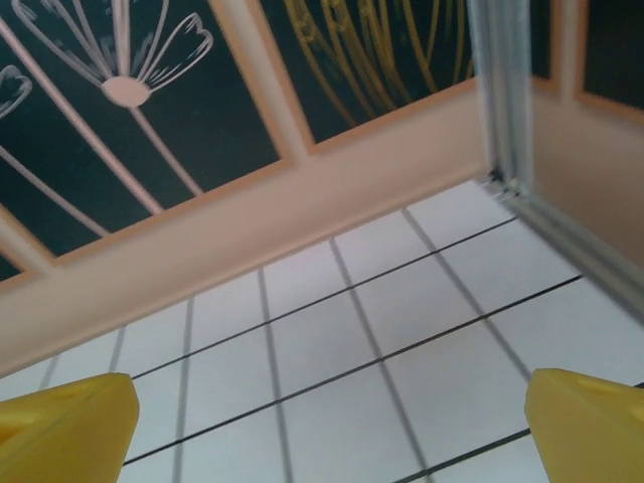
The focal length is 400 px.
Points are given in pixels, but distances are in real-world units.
what is distance between the spot at (x=261, y=143) and the spot at (x=74, y=350)
Measured in 3D, the distance from the spot at (x=261, y=143) to the spot at (x=74, y=350) is 369 mm.

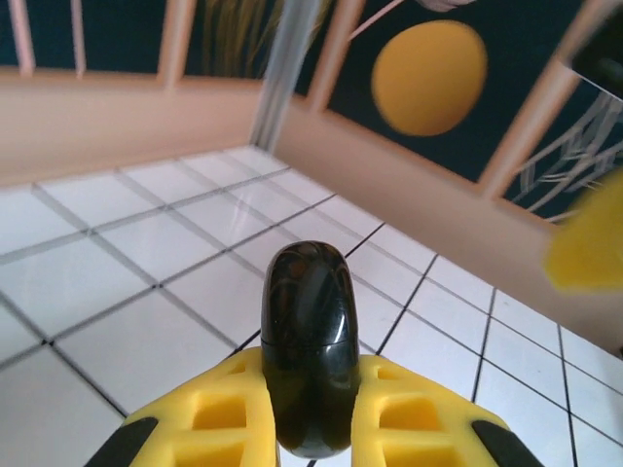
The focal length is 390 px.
what is distance between the spot at (x=231, y=153) and the spot at (x=354, y=165)
Measured in 3D, the distance from the spot at (x=231, y=153) to the spot at (x=354, y=165) is 230 mm.

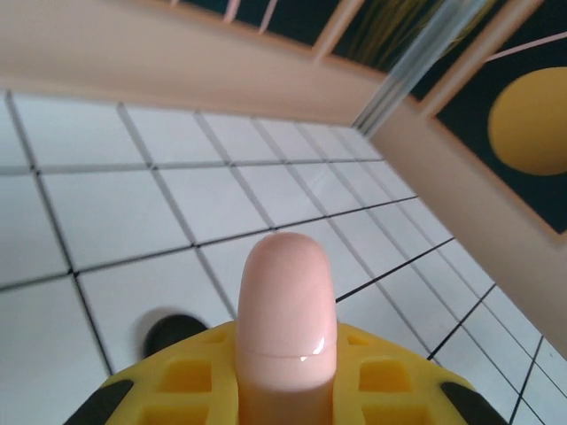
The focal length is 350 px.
what is distance between the spot at (x=530, y=132) and the spot at (x=356, y=112)
Measured in 3D, the distance from the spot at (x=530, y=132) to the spot at (x=356, y=112) is 322 mm.

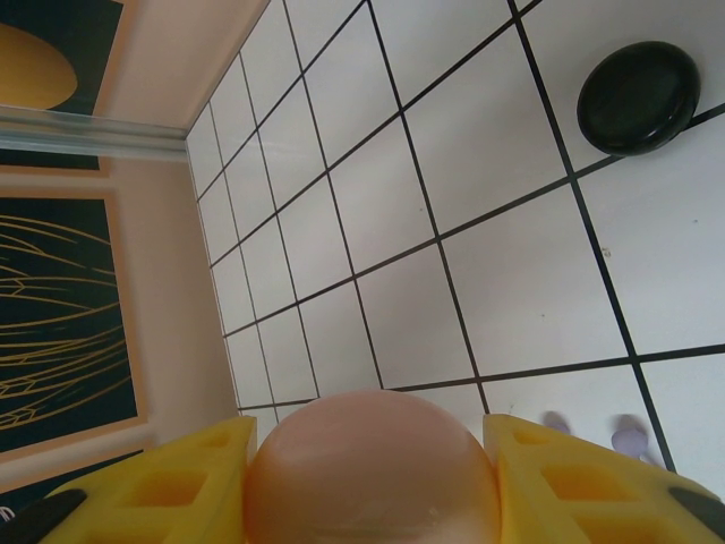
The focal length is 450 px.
what is distance between the spot at (x=713, y=214) and the spot at (x=188, y=230)
Measured in 3D, the distance from the spot at (x=713, y=214) to the spot at (x=188, y=230) is 658 mm.

